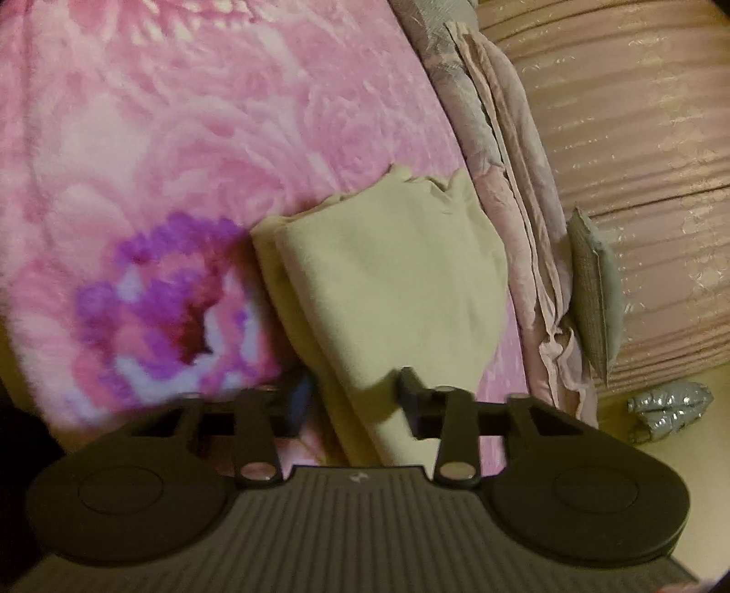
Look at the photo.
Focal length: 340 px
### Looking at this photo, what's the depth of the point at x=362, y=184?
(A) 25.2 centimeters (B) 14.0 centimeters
(A) 25.2 centimeters

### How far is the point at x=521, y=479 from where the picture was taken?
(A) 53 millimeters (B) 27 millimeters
(A) 53 millimeters

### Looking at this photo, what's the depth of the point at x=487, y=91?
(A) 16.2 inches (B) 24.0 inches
(B) 24.0 inches

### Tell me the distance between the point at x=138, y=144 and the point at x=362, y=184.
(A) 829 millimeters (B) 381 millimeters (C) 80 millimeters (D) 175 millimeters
(D) 175 millimeters

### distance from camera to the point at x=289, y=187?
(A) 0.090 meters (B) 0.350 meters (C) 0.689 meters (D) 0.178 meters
(D) 0.178 meters

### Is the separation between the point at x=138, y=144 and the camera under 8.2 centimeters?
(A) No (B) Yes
(A) No

